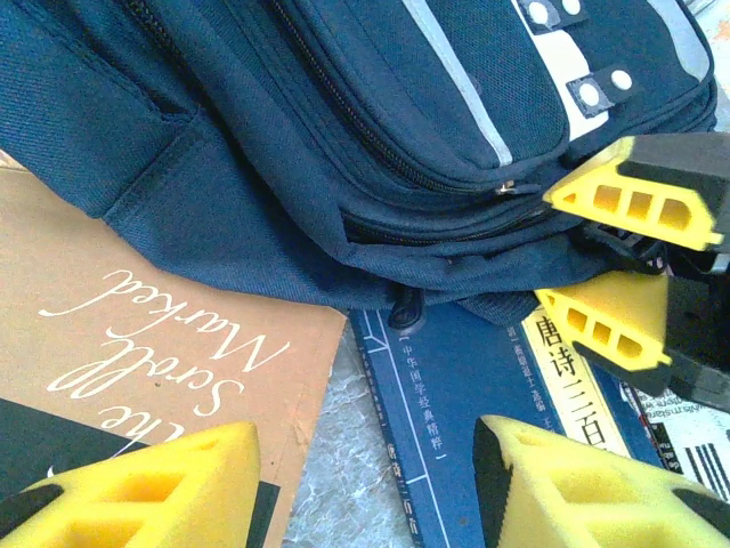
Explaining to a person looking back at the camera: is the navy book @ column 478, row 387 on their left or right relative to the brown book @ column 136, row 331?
left
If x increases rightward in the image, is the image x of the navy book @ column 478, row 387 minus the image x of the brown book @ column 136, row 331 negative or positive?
positive
